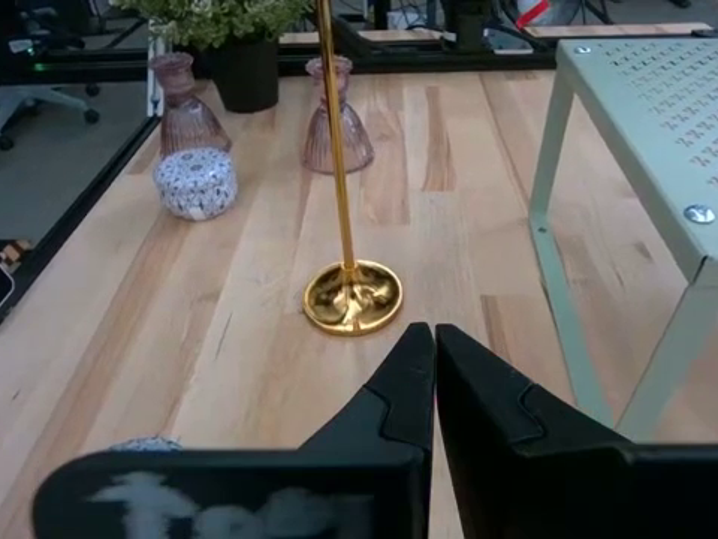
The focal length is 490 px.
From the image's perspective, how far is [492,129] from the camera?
501mm

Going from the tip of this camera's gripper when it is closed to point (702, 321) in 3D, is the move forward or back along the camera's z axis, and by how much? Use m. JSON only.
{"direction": "forward", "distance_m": 0.048}

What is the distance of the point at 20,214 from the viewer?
6.577 ft

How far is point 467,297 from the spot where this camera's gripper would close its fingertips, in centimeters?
22.3

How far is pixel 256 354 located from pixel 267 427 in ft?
0.171

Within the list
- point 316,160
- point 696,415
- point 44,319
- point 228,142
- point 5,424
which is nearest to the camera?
point 696,415

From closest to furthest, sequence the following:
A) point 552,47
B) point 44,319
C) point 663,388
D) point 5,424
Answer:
point 663,388
point 5,424
point 44,319
point 552,47

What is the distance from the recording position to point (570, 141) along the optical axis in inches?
18.67

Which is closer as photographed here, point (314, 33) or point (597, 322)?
point (597, 322)

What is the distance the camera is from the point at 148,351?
0.312m

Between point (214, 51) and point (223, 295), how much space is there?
11.63 inches

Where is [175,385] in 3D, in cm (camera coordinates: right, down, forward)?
(-10.5, 6.7, 29.0)

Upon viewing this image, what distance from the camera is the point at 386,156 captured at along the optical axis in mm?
474

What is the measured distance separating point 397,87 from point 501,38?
16.7 cm

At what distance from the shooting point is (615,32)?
686 millimetres

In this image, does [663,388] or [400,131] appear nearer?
[663,388]

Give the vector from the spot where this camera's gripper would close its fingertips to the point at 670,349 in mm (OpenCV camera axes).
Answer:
(92, 10, 58)

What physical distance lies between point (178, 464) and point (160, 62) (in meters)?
0.486

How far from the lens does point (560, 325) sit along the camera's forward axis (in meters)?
0.299

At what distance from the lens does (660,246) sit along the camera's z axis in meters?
0.347

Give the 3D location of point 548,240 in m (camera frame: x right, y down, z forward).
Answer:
(0.144, -0.022, 0.361)

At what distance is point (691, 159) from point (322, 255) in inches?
9.70

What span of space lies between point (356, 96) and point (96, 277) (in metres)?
0.357

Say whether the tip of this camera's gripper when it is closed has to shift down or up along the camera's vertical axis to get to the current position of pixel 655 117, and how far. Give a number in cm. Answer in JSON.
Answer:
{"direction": "up", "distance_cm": 8.8}

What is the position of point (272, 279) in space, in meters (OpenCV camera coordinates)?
(-0.060, 0.007, 0.353)

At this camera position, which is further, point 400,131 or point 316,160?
point 400,131

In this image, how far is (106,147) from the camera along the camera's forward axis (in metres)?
2.403
